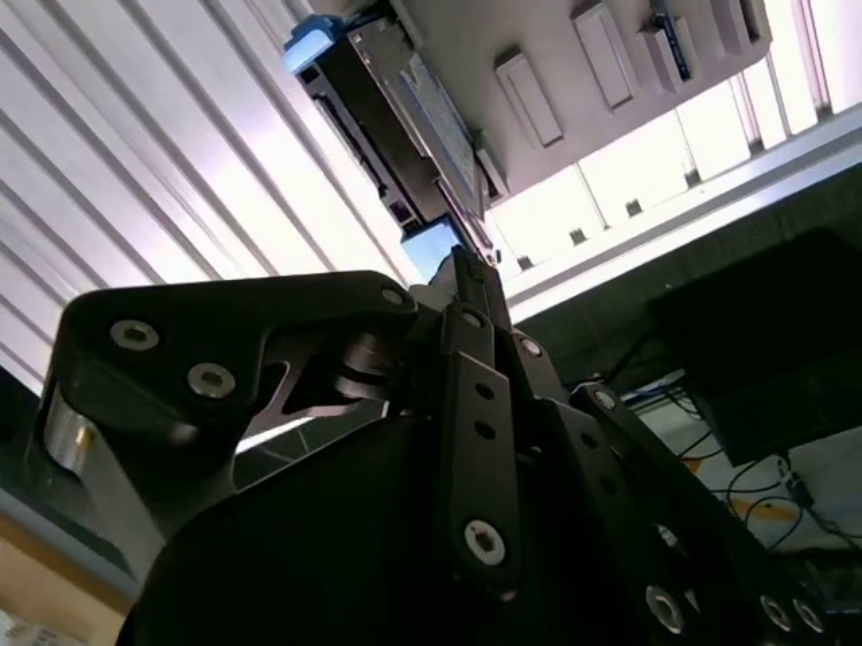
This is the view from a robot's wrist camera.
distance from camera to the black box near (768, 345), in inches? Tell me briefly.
It's roughly 41.7 inches from the lens.
